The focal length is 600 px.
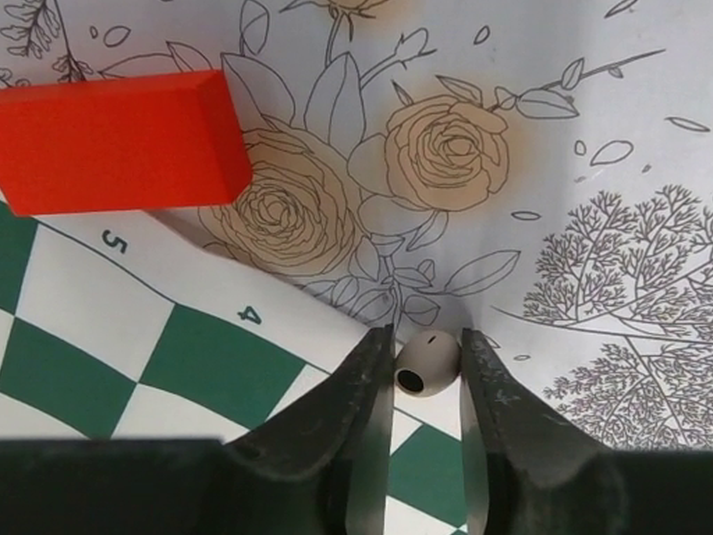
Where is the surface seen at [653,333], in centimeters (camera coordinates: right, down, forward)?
(7.2, 1.6, 13.7)

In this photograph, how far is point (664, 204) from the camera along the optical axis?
0.12 metres

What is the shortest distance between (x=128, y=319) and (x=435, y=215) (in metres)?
0.09

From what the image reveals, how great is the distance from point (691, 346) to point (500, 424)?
8.2cm

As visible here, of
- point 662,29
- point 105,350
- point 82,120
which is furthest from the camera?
point 105,350

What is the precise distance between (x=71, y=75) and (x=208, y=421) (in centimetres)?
10.4

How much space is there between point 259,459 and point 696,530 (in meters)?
0.05

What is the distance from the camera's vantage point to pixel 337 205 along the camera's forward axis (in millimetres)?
136

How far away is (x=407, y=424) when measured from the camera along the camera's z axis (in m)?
0.17

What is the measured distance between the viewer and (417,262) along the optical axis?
140 millimetres

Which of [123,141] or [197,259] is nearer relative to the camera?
[123,141]

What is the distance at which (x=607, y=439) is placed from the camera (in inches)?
6.34

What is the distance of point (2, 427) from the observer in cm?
21.0

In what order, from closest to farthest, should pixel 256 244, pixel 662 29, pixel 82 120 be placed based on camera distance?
pixel 662 29
pixel 82 120
pixel 256 244

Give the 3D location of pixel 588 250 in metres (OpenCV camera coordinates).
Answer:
(0.052, -0.004, 0.128)

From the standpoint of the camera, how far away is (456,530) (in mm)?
197

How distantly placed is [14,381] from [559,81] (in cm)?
17.8

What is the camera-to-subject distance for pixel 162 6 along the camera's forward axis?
0.12m

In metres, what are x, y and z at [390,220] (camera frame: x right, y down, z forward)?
(0.008, -0.011, 0.135)

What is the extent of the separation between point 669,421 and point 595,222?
6.8 centimetres

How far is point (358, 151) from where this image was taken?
0.13 meters

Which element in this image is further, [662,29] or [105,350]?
[105,350]
